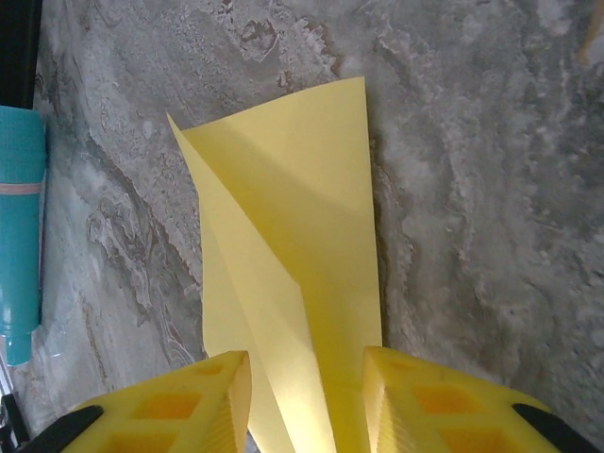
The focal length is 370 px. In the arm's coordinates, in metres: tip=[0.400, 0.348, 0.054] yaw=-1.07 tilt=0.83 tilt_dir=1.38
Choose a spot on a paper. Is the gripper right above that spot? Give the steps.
Paper: at (279, 169)
Going straight down, the gripper lands at: (369, 340)
Gap right in the image ≈ -0.033 m
Gap up in the image ≈ 0.059 m
Image right, in the arm's axes = (cos(yaw), sin(yaw)) = (cos(-1.07), sin(-1.07)) = (0.480, -0.877)
Image up, in the arm's axes = (-sin(yaw), cos(yaw)) = (0.877, 0.480)
Move = gap right × image right + gap up × image up = -0.033 × (0.480, -0.877) + 0.059 × (0.877, 0.480) = (0.036, 0.057) m
New position = tip + move = (0.400, 0.348) + (0.036, 0.057) = (0.436, 0.405) m
Length of the move = √(0.036² + 0.057²) = 0.067 m
Lined up (within 0.02 m)? 0.067 ≥ 0.02, so no
